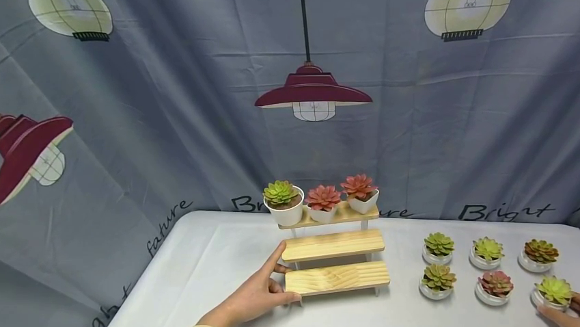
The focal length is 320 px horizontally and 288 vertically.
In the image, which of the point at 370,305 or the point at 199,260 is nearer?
the point at 370,305

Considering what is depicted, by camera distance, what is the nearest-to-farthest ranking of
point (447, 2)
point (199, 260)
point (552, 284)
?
point (447, 2) < point (552, 284) < point (199, 260)

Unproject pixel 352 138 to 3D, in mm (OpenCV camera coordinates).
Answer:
(123, -55, 633)

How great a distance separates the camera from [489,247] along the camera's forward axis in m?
0.595

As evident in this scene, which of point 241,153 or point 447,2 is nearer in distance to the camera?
point 447,2

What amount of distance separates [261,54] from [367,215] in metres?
0.364

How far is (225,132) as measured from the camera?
0.669 meters

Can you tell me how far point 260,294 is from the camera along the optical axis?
544 mm

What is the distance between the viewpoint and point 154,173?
0.785m

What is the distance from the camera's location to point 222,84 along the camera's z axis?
58.2 cm

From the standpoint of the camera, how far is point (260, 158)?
2.280ft

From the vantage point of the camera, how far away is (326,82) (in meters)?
0.554

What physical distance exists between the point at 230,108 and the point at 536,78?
1.734ft

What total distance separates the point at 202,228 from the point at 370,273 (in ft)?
1.453

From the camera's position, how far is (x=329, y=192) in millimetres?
583

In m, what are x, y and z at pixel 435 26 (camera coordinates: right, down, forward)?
(0.217, -0.226, 0.472)

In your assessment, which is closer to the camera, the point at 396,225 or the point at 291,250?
the point at 291,250

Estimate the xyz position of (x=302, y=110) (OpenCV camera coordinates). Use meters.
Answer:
(0.025, -0.105, 0.596)

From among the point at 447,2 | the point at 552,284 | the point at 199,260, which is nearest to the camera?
the point at 447,2

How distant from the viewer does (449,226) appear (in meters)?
0.731

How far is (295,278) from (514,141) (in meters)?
0.514

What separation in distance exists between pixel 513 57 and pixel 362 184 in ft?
1.096

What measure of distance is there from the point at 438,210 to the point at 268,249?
0.418 metres
